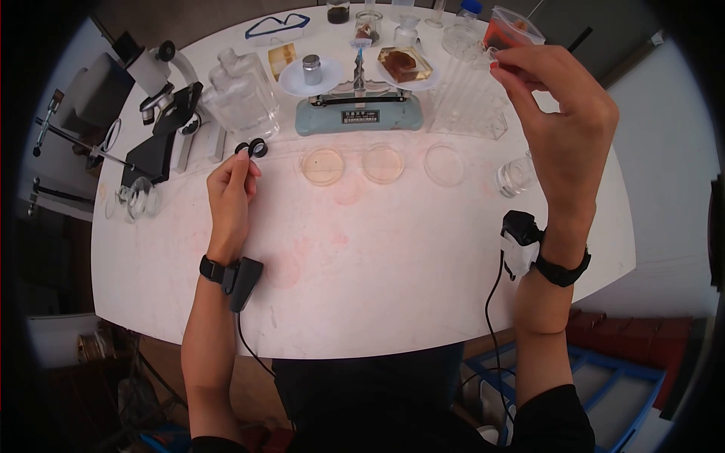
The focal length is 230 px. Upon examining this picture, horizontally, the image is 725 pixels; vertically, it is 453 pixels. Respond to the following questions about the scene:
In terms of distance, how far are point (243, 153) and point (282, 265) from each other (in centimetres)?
15.7

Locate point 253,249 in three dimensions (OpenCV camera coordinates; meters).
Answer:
(-0.168, 0.024, 0.294)

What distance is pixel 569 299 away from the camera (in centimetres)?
19.6

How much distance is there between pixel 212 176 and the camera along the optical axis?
0.230 metres

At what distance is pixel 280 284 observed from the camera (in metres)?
0.292

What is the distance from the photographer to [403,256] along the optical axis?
0.311 metres

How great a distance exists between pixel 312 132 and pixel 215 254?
0.220 meters

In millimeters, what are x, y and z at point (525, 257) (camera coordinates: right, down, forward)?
(143, 23, 183)

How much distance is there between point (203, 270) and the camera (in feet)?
0.759

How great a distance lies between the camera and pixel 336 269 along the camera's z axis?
11.86 inches

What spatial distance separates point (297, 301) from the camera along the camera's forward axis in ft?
0.953

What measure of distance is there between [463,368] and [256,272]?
1156 millimetres

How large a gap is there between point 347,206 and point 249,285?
165 mm

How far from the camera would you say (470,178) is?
331mm

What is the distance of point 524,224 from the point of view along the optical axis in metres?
0.187

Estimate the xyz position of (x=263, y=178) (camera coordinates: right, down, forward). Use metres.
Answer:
(-0.159, -0.078, 0.306)

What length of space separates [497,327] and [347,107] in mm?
407

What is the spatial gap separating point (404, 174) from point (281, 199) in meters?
0.177
